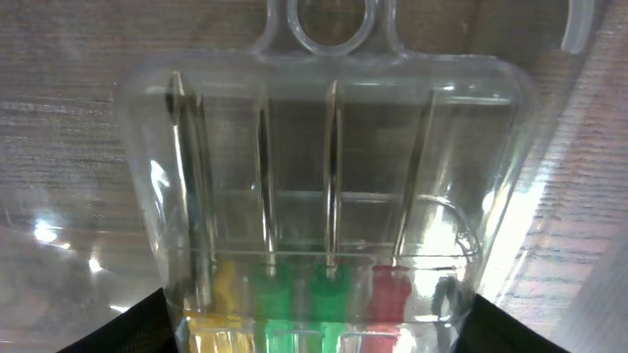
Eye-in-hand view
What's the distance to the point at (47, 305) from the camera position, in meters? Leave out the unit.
0.121
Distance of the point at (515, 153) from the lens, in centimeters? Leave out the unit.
9.6
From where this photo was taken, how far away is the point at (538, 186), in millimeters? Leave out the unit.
101
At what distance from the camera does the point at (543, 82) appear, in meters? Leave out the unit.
0.087
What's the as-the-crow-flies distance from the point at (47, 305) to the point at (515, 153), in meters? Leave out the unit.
0.175
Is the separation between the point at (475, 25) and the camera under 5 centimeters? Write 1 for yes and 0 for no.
0
